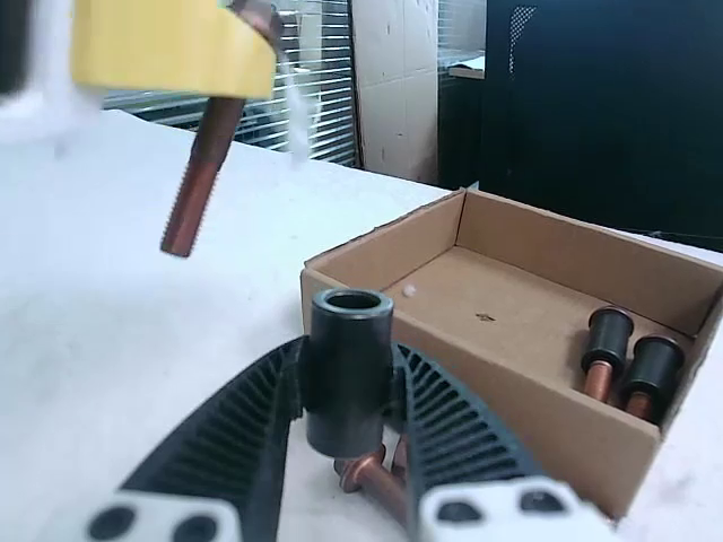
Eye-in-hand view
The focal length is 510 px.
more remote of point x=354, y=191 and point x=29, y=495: Point x=354, y=191.
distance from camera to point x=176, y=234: 14.1 cm.
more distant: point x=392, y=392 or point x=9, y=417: Point x=9, y=417.
